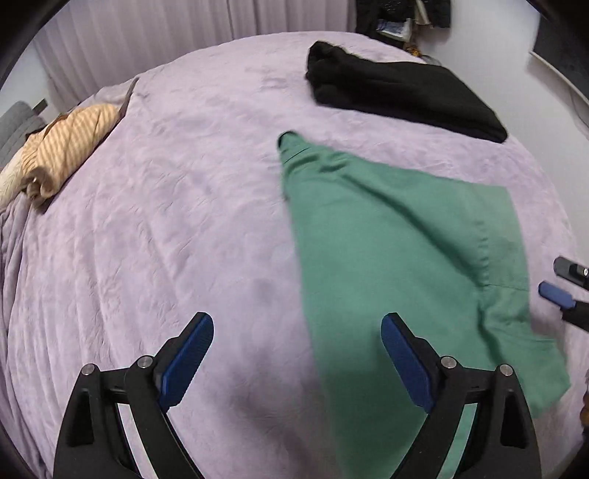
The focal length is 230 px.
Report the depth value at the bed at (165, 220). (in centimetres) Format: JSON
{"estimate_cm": 24.0}
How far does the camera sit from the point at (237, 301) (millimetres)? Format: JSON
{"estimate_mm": 214}
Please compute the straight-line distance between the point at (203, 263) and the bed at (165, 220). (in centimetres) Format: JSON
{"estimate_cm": 7.7}
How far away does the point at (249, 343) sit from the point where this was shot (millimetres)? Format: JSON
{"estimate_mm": 197}
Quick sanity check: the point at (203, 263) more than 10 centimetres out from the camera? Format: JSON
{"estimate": true}
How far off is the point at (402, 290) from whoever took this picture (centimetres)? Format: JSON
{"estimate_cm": 18.0}
